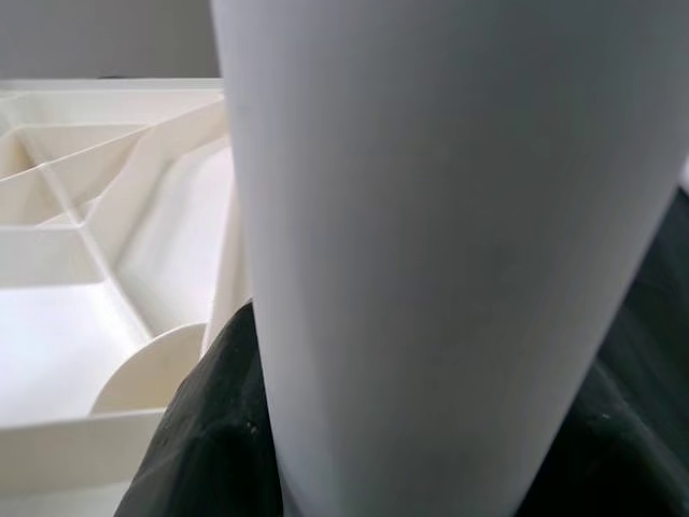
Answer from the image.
The distance from the camera to the surface at <486, 179> is 2 inches.
The nearer to the camera, of the surface at <126, 243> and the surface at <637, 30>, is the surface at <637, 30>.
The distance between the lens and the surface at <608, 241> is 2 inches.
Checking the surface at <144, 239> against the surface at <281, 453>, the farther from the camera turns out to be the surface at <144, 239>.
